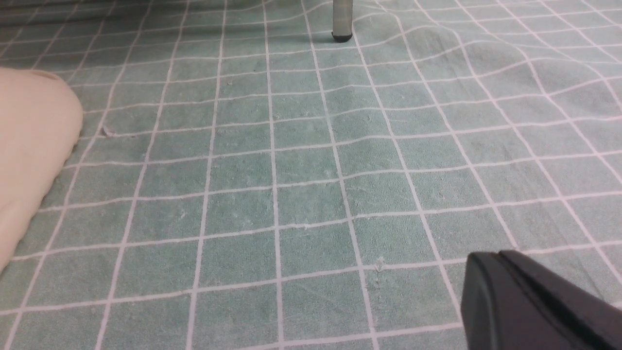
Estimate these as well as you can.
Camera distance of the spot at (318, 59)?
44 cm
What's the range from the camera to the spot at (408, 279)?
26 cm
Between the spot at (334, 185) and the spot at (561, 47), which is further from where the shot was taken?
The spot at (561, 47)
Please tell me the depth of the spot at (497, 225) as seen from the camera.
28 cm
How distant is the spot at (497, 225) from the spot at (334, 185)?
11 cm
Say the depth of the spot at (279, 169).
33 cm
